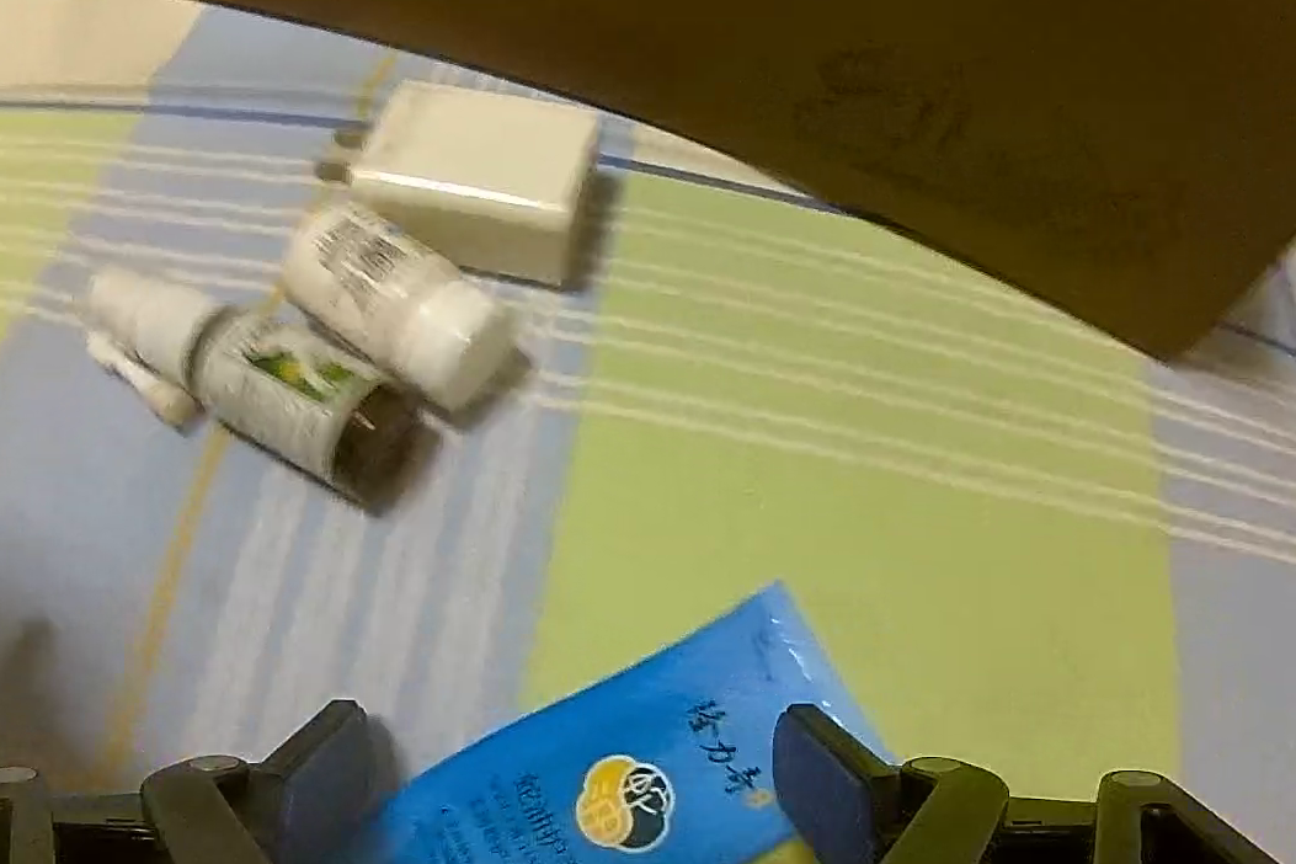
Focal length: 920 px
As a shutter curtain closes across the frame starting from the right, which is hidden last, the small white bottle at (376, 284) or the blue tube?
=> The small white bottle
If the camera photo were rotated 360 degrees, which side of the small white bottle at (376, 284) would the blue tube appear on: left or right?
=> Right
If the items were numbered upward starting from the bottom of the picture, which of the blue tube or the small white bottle at (376, 284) gets the larger number?
=> The small white bottle
